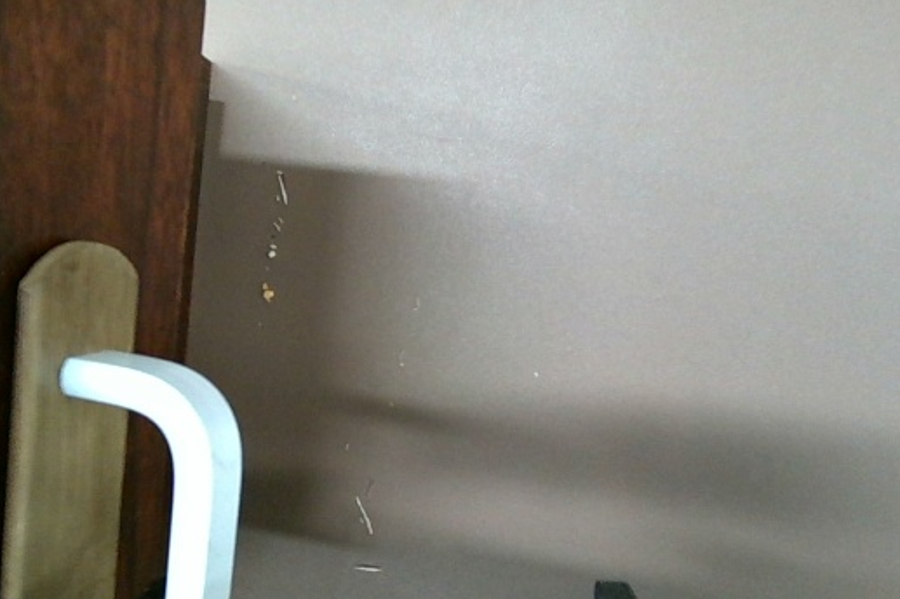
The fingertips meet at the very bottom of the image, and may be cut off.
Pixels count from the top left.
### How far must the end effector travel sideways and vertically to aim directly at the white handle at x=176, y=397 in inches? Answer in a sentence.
For a straight-on approach to the white handle at x=176, y=397, shift the end effector 1.5 inches left and 2.1 inches up.

